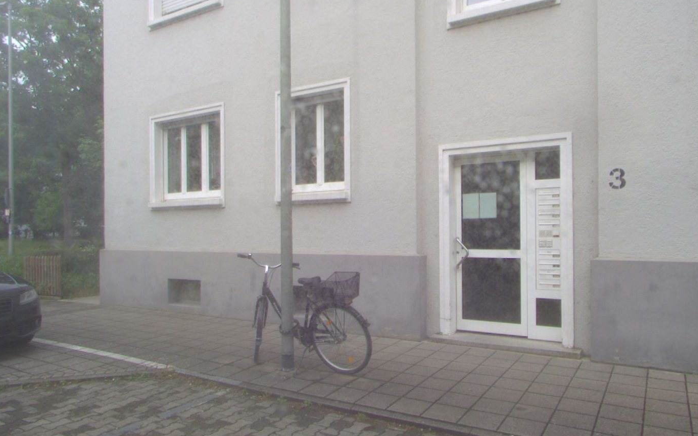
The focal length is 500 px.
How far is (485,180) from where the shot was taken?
242 inches

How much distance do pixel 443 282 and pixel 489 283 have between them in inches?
21.6

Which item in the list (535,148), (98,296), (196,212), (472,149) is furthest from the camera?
(98,296)

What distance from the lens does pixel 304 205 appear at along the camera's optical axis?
7.18m

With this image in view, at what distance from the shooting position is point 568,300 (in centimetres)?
538

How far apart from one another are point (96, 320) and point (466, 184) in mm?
5965

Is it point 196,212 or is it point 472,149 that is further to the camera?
point 196,212

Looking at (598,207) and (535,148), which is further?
(535,148)

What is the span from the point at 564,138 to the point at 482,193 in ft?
3.72

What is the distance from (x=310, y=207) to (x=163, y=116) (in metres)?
3.59

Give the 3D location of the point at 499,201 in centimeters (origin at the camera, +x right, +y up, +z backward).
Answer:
(182, 19, -603)

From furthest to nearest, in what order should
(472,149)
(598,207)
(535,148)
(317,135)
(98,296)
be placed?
(98,296), (317,135), (472,149), (535,148), (598,207)

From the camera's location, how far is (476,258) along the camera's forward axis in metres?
6.14

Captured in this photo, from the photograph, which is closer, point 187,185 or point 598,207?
point 598,207

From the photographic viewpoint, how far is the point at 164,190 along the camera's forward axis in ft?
29.9

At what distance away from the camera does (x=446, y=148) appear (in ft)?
20.3

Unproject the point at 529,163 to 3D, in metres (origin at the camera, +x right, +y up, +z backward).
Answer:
(2.12, 0.62, -5.86)

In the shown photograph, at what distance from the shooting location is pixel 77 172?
3107cm

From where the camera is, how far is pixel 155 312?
28.1 feet

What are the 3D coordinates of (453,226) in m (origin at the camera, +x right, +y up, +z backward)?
(1.30, -0.11, -6.22)

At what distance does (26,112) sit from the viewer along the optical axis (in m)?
24.3

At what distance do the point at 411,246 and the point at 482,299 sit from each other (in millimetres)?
1066

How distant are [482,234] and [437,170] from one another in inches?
37.0
